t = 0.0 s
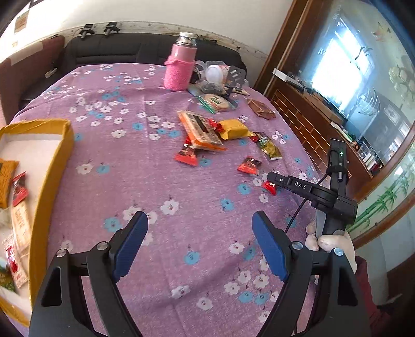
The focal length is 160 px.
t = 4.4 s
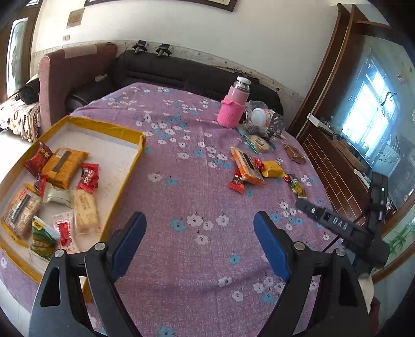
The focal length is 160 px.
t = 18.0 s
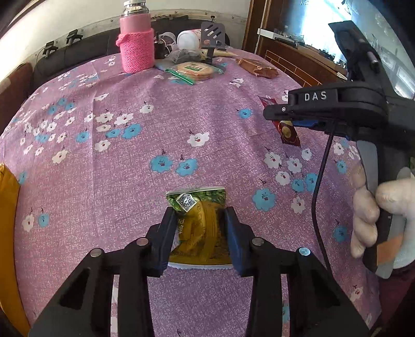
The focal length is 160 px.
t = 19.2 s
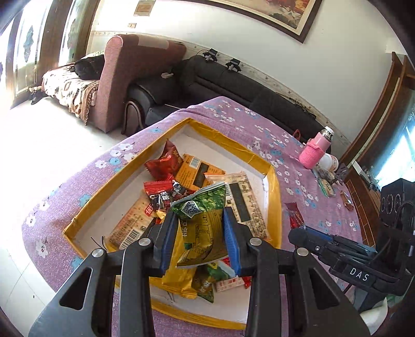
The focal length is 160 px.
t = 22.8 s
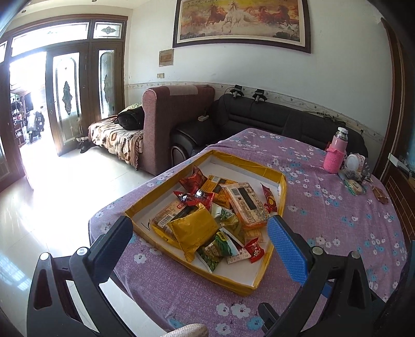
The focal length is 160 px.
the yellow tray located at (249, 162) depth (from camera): 42.4 centimetres.
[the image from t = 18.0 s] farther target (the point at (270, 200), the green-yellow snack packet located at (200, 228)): The point at (270, 200).
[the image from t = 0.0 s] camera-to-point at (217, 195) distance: 24.4 centimetres.
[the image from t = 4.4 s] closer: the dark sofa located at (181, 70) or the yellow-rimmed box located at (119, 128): The yellow-rimmed box.
